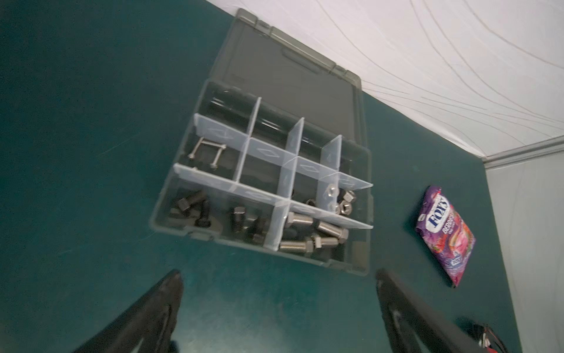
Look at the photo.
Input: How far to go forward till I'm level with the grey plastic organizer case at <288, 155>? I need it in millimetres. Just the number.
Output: 202
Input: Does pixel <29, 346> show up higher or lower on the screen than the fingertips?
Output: lower
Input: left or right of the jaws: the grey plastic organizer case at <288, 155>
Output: right
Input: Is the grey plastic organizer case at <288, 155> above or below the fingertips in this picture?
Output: above
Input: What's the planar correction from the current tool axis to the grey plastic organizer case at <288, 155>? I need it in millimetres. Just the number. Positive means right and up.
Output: [17, -20]
